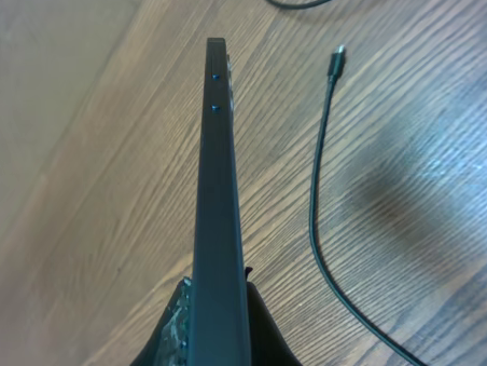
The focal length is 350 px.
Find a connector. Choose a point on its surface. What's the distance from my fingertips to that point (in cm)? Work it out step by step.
Where the fingertips would meet: pixel (227, 298), depth ~ 9.5 cm
Connector: pixel (337, 59), depth ~ 30.5 cm
Ahead = object depth - fingertip depth = 30.5 - 9.5 = 21.0 cm
Right of the fingertips ~ 9.6 cm
Down from the fingertips ~ -13.1 cm
Straight-line distance = sqrt(ahead**2 + right**2 + down**2) = sqrt(21.0**2 + 9.6**2 + (-13.1)**2) = 26.5 cm
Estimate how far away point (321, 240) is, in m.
0.295
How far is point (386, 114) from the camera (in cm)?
27.7
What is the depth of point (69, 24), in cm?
52.6
